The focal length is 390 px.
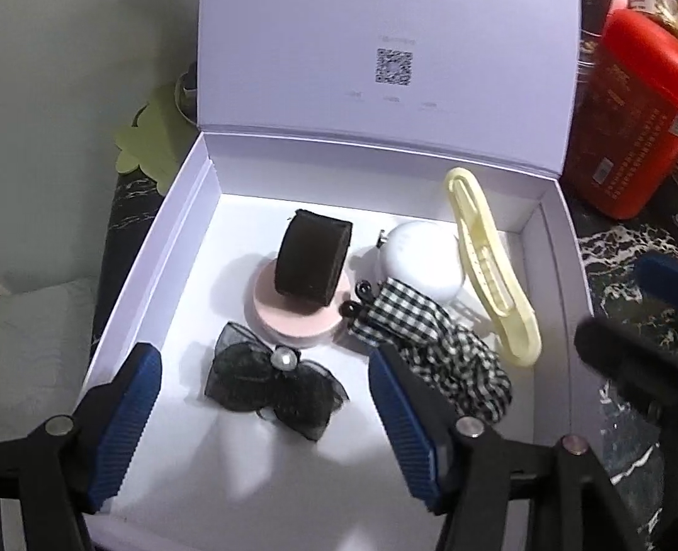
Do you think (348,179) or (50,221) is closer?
(348,179)

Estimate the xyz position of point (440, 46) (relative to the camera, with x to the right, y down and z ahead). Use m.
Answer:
(0.059, -0.118, 0.175)

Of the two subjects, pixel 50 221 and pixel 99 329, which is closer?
pixel 99 329

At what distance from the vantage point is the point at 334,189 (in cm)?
23.6

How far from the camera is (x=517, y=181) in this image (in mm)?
210

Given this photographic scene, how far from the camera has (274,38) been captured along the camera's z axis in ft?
0.584

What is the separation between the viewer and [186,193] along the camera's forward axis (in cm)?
19.8

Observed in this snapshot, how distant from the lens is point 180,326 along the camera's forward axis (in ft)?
0.664

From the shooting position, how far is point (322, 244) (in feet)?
0.531

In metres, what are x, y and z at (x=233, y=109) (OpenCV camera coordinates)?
(-0.058, -0.094, 0.199)

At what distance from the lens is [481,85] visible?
18.4 centimetres

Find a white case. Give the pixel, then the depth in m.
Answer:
(424, 260), 0.192 m

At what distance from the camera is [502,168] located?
0.672 ft

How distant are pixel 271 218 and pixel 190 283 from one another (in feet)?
0.220

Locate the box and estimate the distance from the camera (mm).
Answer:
[153,269], 174 mm

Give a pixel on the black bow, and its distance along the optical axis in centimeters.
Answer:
(276, 386), 16.3 centimeters

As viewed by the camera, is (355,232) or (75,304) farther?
(75,304)

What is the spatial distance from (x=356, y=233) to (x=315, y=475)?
0.472 feet

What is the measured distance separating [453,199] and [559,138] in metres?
0.079

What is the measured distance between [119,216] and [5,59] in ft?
0.788

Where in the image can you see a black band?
(314,260)
